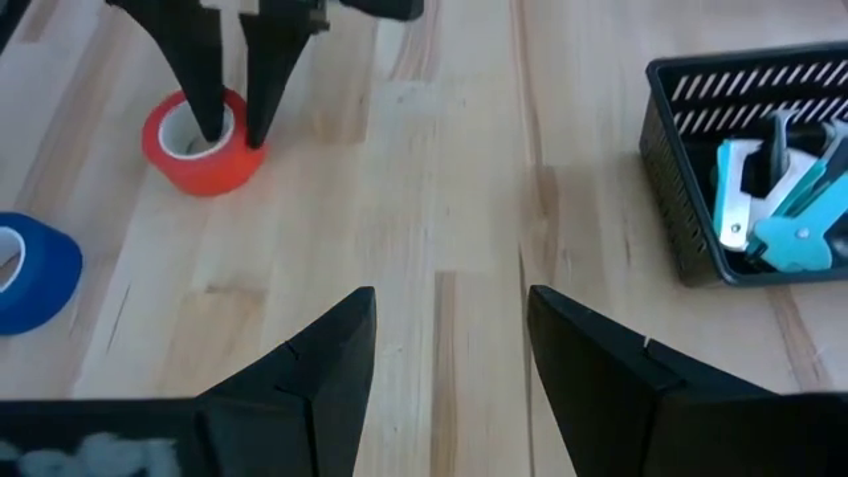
If I want the fingers aimed exactly at the orange-red tape roll, how do I shift them without going forward? Reply in plain English. Answer: The gripper is lined up with the orange-red tape roll once it moves 0.13 m left and 0.00 m up.
0.09 m forward along the gripper axis — would that still leave it short of the orange-red tape roll? Reply YES or NO. Answer: YES.
Is the blue tape at (40,286) still farther away than 0.2 m along the line the tool tip is pointing? Reply YES or NO. Answer: NO.
left or right to line up w/ the blue tape at (40,286)? Reply in plain English. Answer: The blue tape at (40,286) is positioned to the gripper's left.
